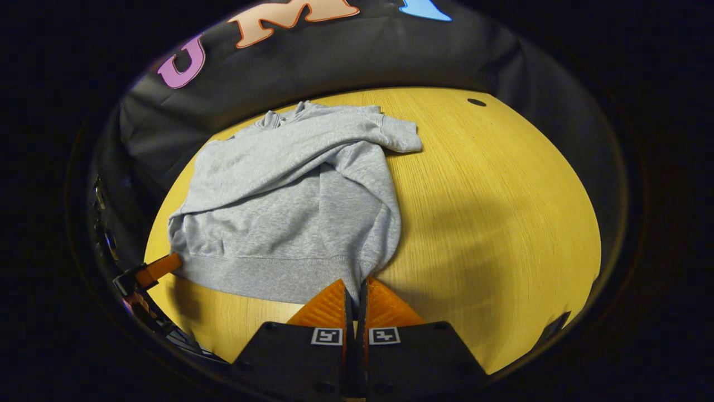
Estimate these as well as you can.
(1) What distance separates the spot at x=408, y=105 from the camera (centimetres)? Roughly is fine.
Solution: 32 centimetres or so.
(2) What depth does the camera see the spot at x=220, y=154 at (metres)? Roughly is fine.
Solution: About 0.25 metres from the camera.
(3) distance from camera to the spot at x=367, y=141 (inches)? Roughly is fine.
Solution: The camera is 8 inches from the spot at x=367, y=141.
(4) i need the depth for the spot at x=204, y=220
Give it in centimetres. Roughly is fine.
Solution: It's 20 centimetres away.
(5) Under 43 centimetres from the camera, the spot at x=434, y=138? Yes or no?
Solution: yes
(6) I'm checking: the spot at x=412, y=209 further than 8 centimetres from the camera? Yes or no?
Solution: yes
